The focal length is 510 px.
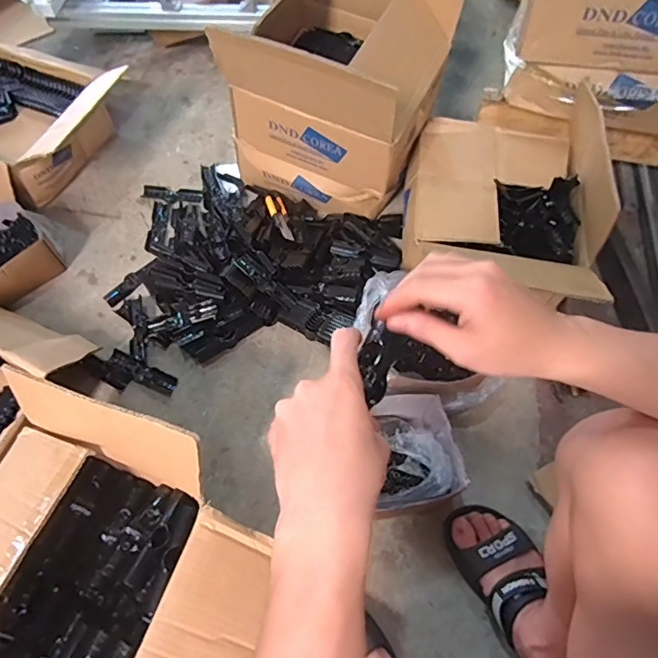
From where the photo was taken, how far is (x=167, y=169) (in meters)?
1.099

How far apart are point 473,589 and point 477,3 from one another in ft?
4.625

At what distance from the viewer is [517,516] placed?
784 millimetres

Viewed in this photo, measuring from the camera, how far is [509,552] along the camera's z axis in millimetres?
720

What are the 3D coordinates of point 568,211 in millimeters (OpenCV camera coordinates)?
(412, -204, 905)

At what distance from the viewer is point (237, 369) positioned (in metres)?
0.885

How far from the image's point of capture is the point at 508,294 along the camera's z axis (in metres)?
0.379

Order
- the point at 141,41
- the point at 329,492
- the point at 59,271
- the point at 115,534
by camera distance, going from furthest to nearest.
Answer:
the point at 141,41 > the point at 59,271 > the point at 115,534 > the point at 329,492

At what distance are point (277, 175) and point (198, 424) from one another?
1.629ft

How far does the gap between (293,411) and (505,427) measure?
1.946 ft

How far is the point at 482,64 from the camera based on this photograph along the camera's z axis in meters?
1.301

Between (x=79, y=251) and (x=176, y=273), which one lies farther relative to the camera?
(x=79, y=251)

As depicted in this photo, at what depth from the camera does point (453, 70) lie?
1.265 meters

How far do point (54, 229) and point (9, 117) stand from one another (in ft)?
0.967

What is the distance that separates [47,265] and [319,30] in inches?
27.01

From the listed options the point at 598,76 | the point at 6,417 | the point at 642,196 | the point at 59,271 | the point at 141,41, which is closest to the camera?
the point at 6,417

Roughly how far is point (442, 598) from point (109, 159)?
1070 mm

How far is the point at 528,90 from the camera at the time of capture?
0.942 meters

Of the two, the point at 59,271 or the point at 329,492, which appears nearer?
the point at 329,492

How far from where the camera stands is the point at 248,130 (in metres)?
0.920

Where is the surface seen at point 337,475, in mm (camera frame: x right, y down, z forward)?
(4, 89, 315)

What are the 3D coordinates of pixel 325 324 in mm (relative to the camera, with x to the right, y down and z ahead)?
(-9, -8, 888)

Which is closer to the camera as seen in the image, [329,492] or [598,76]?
[329,492]
